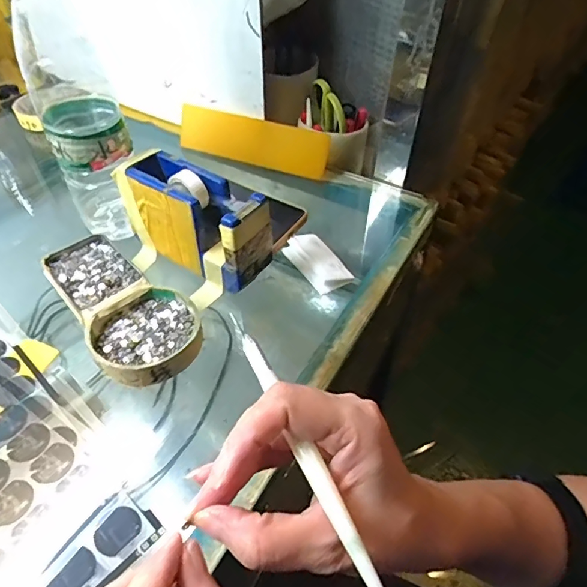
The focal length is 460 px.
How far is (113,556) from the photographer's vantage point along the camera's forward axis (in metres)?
0.26

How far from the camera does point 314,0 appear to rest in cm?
52.6

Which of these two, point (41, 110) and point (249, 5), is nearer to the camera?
point (41, 110)

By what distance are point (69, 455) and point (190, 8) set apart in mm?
449

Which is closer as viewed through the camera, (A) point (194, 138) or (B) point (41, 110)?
(B) point (41, 110)

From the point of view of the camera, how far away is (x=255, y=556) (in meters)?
0.18

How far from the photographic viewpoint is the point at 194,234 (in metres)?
0.38

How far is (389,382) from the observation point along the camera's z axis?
123.7 centimetres

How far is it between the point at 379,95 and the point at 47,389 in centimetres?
46.4

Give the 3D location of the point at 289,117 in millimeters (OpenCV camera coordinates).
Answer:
(-5, -220, 576)

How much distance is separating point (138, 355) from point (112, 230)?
16.2 centimetres

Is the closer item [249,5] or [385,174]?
[249,5]

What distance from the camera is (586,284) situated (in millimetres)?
1356

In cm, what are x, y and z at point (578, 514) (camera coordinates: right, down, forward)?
(17.5, 13.6, 28.2)

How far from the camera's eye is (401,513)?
0.650 ft

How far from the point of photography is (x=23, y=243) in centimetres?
68.5

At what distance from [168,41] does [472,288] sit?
0.86 meters

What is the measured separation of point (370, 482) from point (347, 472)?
11mm

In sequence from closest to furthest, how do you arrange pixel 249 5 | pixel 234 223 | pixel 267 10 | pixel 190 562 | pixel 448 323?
pixel 190 562 → pixel 234 223 → pixel 249 5 → pixel 267 10 → pixel 448 323

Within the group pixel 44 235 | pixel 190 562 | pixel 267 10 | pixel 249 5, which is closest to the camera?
pixel 190 562

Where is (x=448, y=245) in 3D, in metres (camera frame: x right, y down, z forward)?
(0.327, -0.102, 0.970)

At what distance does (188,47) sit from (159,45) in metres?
0.04

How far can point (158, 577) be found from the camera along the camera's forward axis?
0.16m
